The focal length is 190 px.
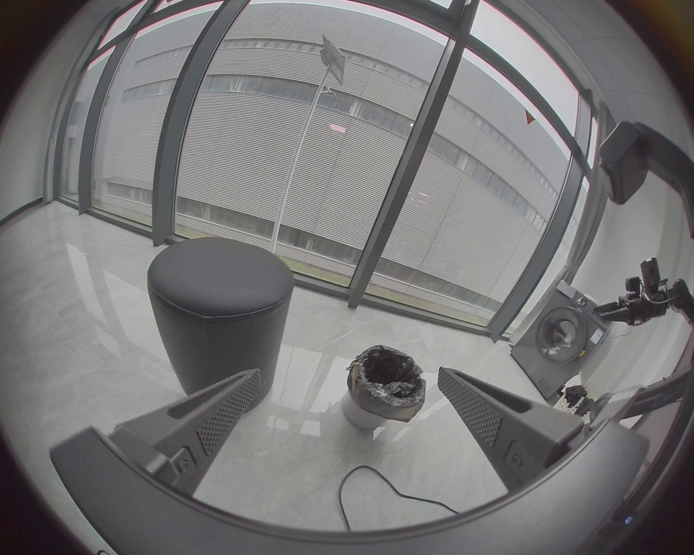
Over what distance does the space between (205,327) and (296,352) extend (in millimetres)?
514

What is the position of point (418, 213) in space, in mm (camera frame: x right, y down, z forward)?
(404, -367, 1001)

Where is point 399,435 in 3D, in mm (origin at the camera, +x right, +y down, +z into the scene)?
(183, 552, 522)

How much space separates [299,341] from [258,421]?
37.4 centimetres

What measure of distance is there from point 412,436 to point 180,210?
171.4 cm

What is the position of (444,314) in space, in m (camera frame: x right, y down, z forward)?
(0.746, 0.289, 1.334)

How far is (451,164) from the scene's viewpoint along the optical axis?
87.9 centimetres

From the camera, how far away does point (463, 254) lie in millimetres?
1114

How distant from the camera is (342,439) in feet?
1.536

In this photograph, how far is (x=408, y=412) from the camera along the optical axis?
0.435 m

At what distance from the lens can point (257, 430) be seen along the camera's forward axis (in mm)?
413

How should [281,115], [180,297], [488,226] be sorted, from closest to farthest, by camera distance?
[180,297] < [281,115] < [488,226]

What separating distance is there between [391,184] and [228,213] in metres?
0.950

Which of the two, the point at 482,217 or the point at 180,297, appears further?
the point at 482,217

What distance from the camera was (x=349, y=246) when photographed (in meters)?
1.083

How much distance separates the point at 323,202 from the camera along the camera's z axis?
38.20 inches

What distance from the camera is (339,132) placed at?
0.813 metres

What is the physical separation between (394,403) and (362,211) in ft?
2.940

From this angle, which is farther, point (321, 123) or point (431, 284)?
point (431, 284)

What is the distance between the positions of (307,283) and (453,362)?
3.225ft

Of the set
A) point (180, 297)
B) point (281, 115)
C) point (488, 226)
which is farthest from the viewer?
point (488, 226)

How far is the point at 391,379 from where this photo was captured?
60.5cm

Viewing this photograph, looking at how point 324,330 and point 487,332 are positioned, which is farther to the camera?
point 487,332
